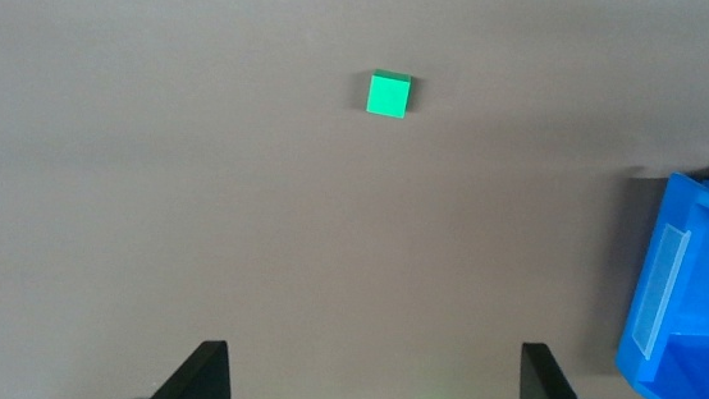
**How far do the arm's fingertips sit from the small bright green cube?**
0.329 m

